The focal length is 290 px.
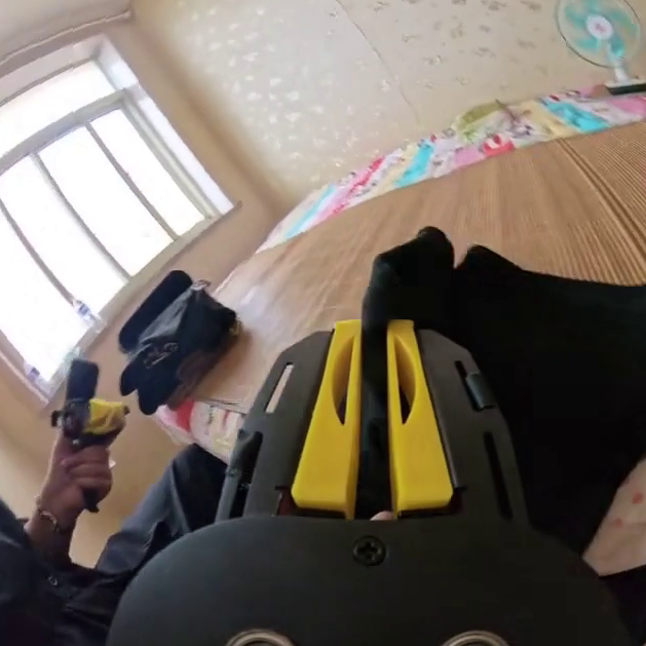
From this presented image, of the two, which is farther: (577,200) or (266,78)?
(266,78)

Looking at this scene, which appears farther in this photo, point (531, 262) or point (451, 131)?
point (451, 131)

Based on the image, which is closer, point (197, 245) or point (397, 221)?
point (397, 221)

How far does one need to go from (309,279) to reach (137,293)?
1672 millimetres

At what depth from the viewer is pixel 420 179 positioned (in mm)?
966

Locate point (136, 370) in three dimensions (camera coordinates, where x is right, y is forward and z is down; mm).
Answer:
(-505, 689, 120)

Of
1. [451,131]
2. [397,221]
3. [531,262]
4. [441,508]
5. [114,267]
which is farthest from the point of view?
[114,267]

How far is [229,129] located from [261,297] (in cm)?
206.3

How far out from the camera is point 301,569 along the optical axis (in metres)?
0.041

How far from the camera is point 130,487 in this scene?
146.0 centimetres

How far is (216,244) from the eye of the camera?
2.223 m

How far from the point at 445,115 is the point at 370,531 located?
1.924 meters

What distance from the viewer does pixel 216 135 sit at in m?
2.244

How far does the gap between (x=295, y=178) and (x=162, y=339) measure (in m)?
1.980

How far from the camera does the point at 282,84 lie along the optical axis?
1.644 metres

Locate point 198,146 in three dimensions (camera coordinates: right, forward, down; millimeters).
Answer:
(-1132, 2161, -1519)

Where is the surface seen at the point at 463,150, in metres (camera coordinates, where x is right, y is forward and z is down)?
(0.568, 0.997, -0.742)

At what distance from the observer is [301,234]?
4.413 feet

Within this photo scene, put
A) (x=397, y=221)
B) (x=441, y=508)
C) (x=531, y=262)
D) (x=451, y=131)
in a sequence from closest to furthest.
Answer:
(x=441, y=508) < (x=531, y=262) < (x=397, y=221) < (x=451, y=131)

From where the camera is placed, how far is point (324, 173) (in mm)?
2064

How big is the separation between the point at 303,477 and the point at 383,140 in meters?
2.044

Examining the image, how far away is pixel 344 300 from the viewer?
1.938ft

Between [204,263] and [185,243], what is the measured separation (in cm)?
22.8
